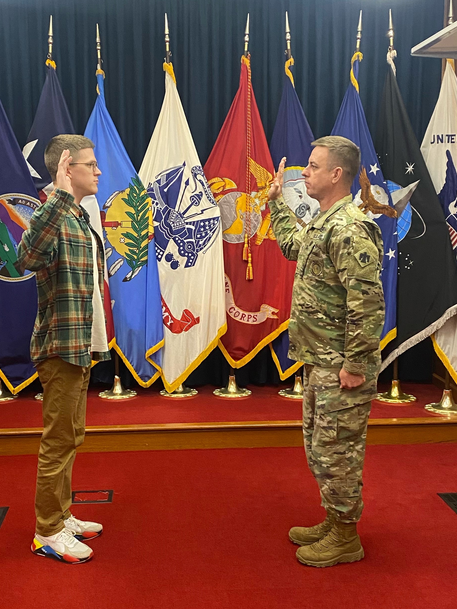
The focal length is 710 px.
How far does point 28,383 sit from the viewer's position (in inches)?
187

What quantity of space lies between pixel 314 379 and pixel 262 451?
1.52 metres

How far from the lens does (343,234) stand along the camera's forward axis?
2.63 meters

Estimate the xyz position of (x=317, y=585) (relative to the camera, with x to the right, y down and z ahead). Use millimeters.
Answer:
(331, 1057, 2670)

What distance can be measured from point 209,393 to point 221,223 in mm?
1178

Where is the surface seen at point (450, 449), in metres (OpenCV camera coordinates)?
(1.30, 0.85, 4.26)

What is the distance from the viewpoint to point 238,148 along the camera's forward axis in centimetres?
474

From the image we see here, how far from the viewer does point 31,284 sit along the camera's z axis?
4.56 metres

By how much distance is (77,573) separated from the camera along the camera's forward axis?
2711mm

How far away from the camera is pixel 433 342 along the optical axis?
15.2 feet

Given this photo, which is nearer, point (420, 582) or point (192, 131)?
point (420, 582)

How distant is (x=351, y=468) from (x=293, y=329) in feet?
1.89

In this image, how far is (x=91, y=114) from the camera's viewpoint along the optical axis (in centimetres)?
480

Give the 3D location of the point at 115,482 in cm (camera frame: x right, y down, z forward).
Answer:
(-59, 93, 367)

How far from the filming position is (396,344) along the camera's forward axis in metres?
4.70

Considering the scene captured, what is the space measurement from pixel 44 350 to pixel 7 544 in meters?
0.92

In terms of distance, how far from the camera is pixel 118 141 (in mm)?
4640

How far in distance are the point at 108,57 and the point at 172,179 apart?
1051 millimetres

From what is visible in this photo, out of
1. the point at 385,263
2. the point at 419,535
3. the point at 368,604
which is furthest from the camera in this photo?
the point at 385,263

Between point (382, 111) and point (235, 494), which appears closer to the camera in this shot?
point (235, 494)

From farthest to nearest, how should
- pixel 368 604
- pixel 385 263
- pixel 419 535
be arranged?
pixel 385 263, pixel 419 535, pixel 368 604

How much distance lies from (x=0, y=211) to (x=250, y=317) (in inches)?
70.6
